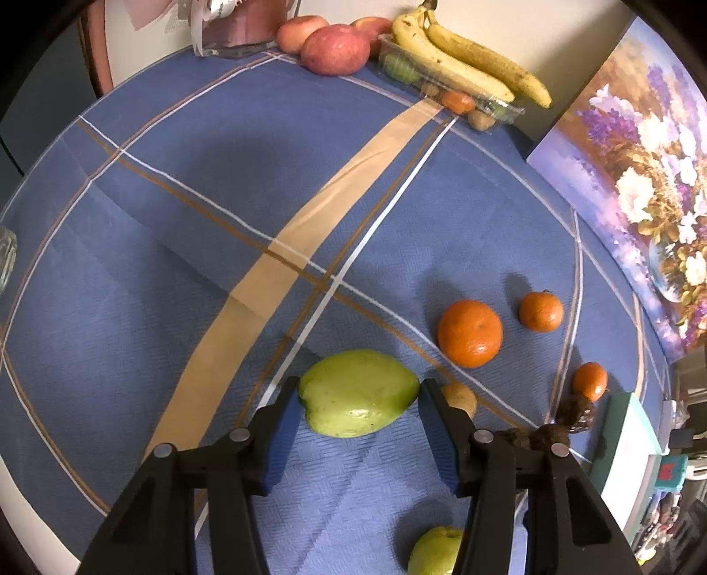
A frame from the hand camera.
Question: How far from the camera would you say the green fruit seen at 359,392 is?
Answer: 3.9 in

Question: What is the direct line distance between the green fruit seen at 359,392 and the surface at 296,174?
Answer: 5.7 in

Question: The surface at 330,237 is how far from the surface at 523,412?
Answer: 7.0 in

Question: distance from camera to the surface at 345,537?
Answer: 4.3 in

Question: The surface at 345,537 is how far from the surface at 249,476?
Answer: 3.8 in

